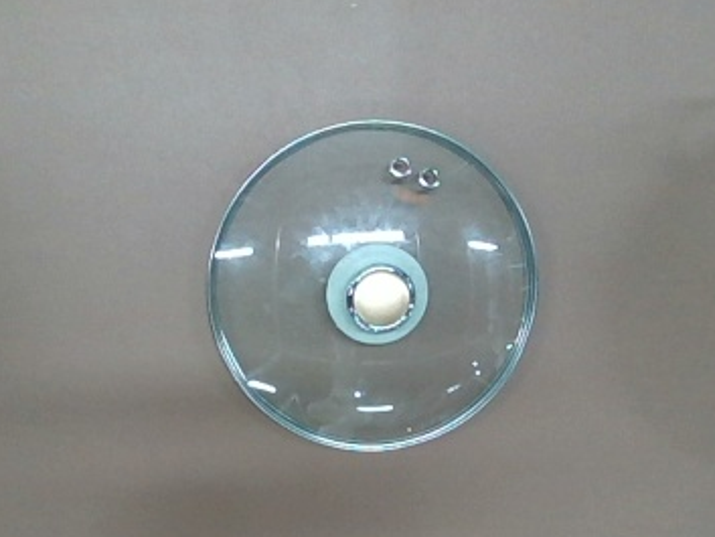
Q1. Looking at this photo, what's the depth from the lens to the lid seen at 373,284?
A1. 53.5 cm

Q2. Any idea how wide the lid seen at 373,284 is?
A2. 23.7 cm

